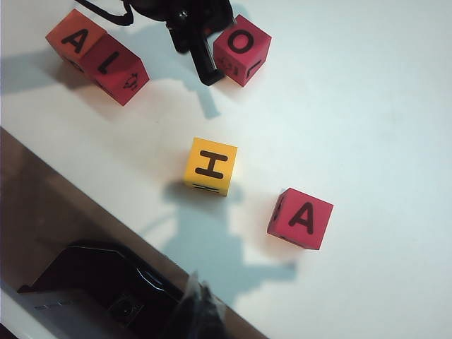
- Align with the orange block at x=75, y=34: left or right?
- Easy: left.
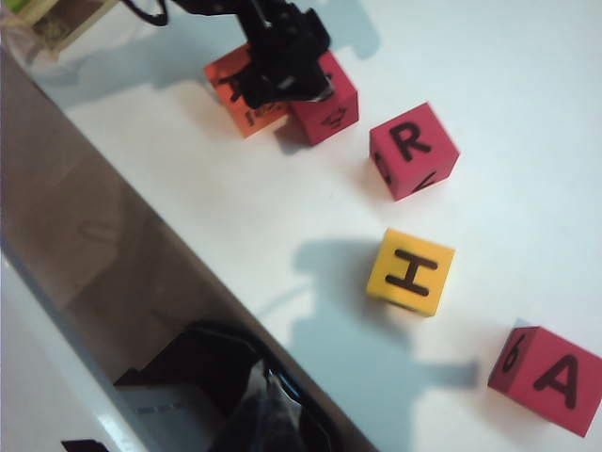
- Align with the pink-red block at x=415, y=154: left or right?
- Easy: right.
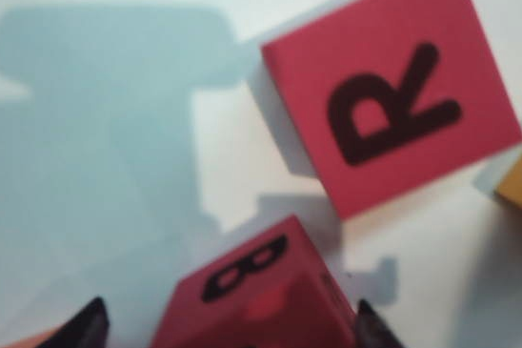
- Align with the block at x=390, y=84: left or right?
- Easy: right.
